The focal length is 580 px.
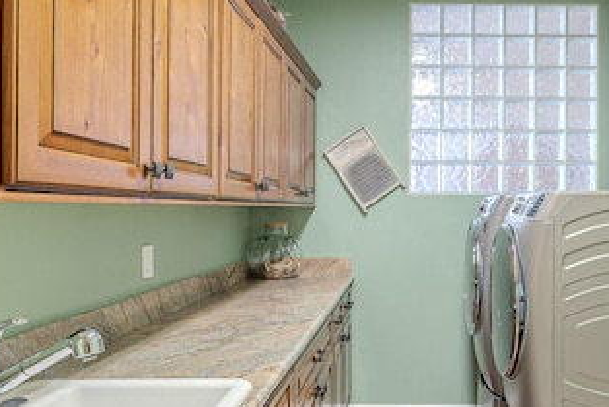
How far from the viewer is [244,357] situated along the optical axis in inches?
63.5

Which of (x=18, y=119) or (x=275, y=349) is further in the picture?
(x=275, y=349)

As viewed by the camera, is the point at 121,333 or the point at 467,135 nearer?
the point at 121,333

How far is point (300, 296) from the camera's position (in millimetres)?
2650

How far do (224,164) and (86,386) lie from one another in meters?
0.77

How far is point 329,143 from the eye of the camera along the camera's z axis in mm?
3601

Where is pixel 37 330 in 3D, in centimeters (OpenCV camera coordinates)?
(-65, 32, 160)

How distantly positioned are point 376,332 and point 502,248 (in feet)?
4.82

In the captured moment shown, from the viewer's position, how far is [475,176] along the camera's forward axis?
347 centimetres

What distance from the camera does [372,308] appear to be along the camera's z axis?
11.6ft

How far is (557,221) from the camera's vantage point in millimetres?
1837

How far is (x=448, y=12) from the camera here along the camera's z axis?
11.4 ft

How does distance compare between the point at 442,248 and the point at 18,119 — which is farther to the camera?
the point at 442,248

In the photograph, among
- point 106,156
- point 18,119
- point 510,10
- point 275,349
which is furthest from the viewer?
point 510,10

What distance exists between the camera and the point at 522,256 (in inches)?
78.5

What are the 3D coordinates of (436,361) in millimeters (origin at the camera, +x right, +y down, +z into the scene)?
(815, 962, 3436)

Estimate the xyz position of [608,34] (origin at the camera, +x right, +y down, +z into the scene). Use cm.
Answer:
(185, -104, 328)

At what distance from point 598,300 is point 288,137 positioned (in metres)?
1.60

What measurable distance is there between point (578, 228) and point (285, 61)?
1.56 m

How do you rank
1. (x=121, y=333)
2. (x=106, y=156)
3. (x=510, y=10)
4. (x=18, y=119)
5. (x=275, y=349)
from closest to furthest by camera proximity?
1. (x=18, y=119)
2. (x=106, y=156)
3. (x=275, y=349)
4. (x=121, y=333)
5. (x=510, y=10)

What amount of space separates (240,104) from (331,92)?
5.27ft

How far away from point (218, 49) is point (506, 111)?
2.17m

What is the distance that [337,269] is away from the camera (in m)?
3.50
